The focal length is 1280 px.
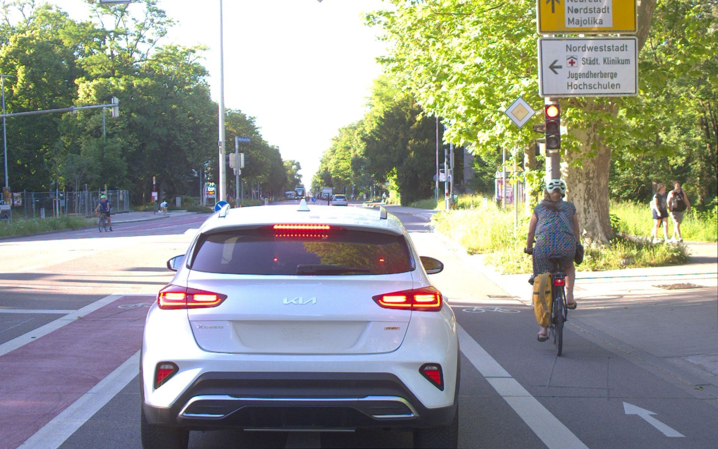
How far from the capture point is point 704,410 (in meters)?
9.55

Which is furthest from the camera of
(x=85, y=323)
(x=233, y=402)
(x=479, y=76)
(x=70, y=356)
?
(x=479, y=76)

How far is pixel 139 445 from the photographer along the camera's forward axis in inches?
277

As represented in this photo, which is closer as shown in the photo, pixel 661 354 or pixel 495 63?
pixel 661 354

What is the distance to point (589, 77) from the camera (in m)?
22.8

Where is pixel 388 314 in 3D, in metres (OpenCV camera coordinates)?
(0.17, 0.49, 6.79)

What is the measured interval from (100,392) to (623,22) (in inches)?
600

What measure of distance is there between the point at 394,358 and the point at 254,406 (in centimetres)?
78

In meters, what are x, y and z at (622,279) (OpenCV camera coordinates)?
(4.67, 1.04, 22.50)

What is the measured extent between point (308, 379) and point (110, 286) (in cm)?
1538

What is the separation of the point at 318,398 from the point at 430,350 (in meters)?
0.65

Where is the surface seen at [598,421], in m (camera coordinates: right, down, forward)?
(1.72, 1.42, 9.12)

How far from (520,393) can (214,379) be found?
4.19 metres

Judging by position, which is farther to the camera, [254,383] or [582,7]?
[582,7]

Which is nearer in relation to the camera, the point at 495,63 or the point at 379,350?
the point at 379,350

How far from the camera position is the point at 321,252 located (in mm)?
6928

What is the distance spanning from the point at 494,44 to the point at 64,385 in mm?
18254

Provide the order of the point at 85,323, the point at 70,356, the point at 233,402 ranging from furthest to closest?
the point at 85,323 → the point at 70,356 → the point at 233,402

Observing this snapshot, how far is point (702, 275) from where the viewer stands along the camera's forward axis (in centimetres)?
2215

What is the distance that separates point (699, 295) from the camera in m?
18.3

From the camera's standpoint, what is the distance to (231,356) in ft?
22.2

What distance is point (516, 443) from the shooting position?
8254 millimetres

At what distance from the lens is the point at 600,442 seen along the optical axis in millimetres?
8427
